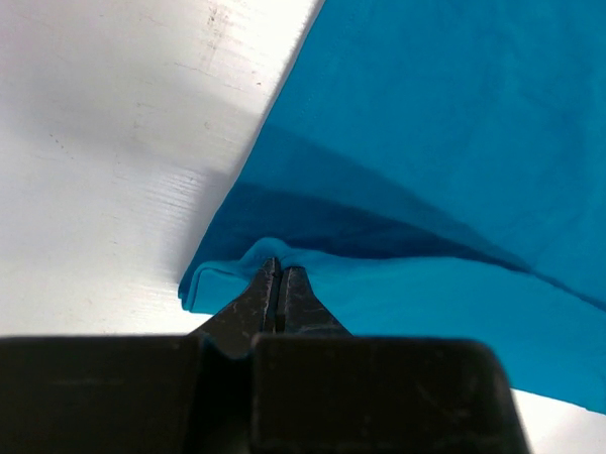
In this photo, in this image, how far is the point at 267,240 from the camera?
0.213 meters

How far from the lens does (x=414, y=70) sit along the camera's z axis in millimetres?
193

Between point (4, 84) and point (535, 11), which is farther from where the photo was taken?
point (535, 11)

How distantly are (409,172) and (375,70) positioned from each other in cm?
6.0

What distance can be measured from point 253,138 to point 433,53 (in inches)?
3.81

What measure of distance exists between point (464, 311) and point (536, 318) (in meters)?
0.072

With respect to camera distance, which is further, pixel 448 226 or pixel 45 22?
pixel 448 226

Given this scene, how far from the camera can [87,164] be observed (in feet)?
0.575

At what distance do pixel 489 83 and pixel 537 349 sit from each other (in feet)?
0.752

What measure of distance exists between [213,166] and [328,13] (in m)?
0.086

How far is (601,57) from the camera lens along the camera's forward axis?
0.216 meters

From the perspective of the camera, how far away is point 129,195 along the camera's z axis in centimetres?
18.7

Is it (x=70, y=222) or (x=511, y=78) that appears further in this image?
(x=511, y=78)

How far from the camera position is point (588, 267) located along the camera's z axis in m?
0.299

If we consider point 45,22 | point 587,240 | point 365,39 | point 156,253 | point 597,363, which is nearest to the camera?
point 45,22

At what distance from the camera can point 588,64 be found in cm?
21.6

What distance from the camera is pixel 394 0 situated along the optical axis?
17.4cm

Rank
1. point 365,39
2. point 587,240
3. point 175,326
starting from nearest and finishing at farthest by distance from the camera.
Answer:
point 365,39 < point 175,326 < point 587,240

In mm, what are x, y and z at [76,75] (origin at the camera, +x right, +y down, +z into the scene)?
(-92, -61, 158)

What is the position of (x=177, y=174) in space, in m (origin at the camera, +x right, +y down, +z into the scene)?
(-0.060, -0.025, 0.188)

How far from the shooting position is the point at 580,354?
34.1 cm

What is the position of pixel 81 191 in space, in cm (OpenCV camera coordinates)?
(-10.2, -1.6, 18.0)

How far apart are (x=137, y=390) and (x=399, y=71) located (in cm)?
19.1
